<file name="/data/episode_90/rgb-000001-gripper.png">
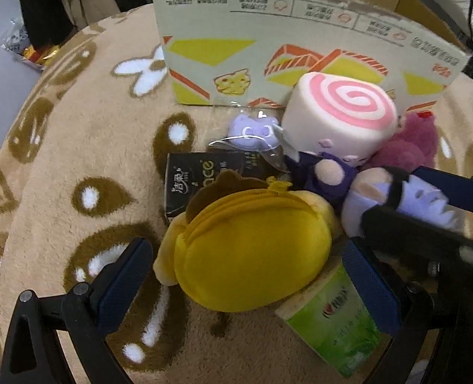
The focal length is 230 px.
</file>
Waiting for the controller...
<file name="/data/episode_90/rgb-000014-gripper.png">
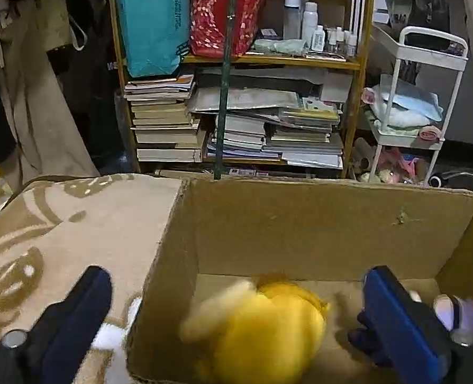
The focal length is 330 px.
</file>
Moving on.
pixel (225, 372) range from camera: 17.5 cm.
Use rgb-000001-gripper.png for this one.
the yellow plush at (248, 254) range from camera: 10.5 cm.
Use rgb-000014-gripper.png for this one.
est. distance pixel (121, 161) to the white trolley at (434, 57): 100.9 cm.
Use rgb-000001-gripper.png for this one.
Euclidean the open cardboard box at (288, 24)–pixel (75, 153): 20.5 cm.
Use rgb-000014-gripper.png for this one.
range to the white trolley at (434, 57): 60.3 cm.
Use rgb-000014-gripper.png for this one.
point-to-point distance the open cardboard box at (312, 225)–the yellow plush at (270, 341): 9.8 cm.
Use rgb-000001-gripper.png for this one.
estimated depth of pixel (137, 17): 26.4 cm.
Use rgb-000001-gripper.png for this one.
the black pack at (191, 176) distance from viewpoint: 14.8 cm.
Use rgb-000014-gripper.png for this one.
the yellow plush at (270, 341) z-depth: 17.6 cm.
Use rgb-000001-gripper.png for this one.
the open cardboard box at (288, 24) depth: 10.7 cm.
